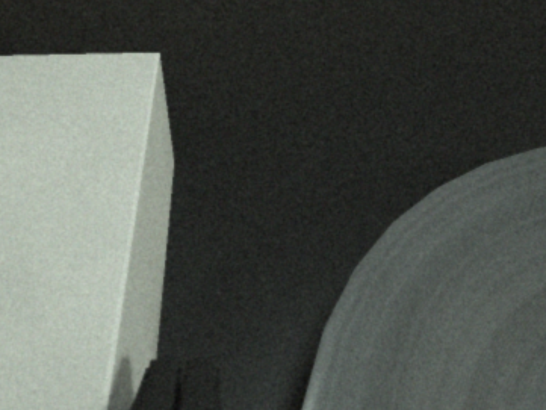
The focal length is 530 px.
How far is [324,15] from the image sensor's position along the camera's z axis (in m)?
0.27

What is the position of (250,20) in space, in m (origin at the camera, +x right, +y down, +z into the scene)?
(-0.012, -0.094, 0.269)

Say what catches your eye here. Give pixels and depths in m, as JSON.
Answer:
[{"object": "box", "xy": [0, 273], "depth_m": 0.103}]

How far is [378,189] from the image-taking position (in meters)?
0.19

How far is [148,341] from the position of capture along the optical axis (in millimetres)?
130

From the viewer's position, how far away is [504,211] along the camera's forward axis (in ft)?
0.52

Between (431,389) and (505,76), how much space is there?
16.5cm

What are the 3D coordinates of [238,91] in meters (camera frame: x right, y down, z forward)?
(-0.015, -0.049, 0.227)

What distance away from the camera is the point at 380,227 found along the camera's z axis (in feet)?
0.58

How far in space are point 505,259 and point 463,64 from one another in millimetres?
124

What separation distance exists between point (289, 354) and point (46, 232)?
0.240ft

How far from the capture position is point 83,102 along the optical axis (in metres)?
0.14

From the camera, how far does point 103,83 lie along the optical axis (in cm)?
14.8

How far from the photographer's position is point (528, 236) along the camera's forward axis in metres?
0.16

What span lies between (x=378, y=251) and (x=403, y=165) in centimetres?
6.8
